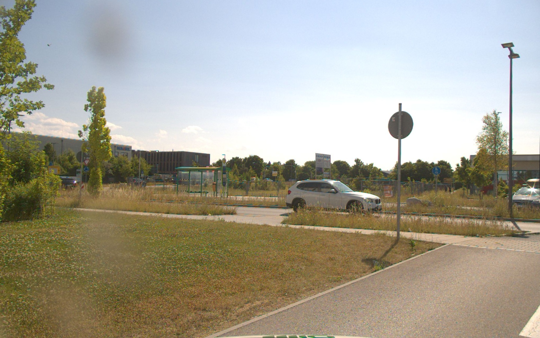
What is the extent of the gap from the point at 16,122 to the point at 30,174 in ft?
9.51

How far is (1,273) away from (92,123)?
772 inches

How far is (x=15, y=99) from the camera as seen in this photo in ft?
40.8

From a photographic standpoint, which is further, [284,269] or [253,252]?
[253,252]

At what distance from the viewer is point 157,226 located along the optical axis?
11139 mm

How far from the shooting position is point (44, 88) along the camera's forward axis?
13524 millimetres

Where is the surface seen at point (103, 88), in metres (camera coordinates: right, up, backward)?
(-9.11, 3.94, -24.26)

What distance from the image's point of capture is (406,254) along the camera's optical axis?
8.50 meters

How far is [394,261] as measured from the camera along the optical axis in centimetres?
779

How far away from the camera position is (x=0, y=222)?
1118 cm

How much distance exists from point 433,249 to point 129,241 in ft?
19.7

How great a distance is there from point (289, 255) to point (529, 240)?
707 centimetres

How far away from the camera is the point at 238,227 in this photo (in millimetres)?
11457

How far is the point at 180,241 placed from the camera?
8.94m

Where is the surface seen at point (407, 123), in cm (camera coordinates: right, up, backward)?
(295, 90, -1004)

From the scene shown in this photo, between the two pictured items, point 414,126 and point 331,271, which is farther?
point 414,126

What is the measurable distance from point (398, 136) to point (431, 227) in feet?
14.9

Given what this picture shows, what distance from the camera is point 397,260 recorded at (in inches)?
308

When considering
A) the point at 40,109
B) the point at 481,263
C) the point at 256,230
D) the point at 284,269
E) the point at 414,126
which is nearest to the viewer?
the point at 284,269

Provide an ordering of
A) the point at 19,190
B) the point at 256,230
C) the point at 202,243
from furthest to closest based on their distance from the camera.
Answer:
the point at 19,190
the point at 256,230
the point at 202,243

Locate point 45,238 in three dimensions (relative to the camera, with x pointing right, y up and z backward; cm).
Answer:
(-436, -132, -867)

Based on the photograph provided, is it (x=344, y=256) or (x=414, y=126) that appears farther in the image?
(x=414, y=126)

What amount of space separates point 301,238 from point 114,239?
3.92 meters
